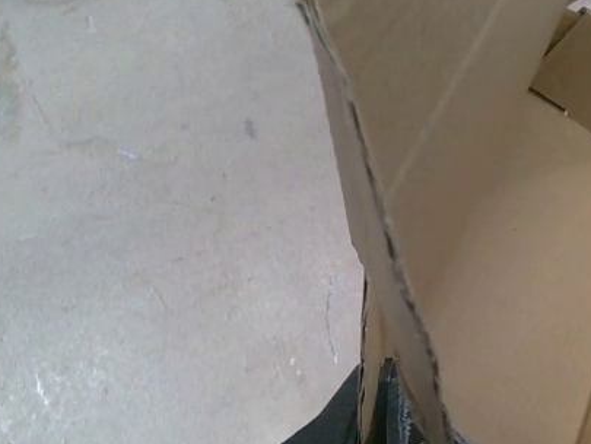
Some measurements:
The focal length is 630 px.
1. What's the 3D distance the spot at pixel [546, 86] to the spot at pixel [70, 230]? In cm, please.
21.5 cm
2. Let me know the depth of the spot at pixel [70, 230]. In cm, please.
27.7 cm
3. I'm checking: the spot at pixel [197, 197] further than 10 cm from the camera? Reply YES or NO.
YES
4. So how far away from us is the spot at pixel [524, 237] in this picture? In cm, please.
26.0 cm
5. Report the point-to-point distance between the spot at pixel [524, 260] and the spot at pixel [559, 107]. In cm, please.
8.1 cm
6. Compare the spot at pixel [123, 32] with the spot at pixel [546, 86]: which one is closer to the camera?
the spot at pixel [546, 86]
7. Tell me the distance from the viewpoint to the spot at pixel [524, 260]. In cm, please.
25.6 cm
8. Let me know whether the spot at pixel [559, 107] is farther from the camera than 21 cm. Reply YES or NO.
YES
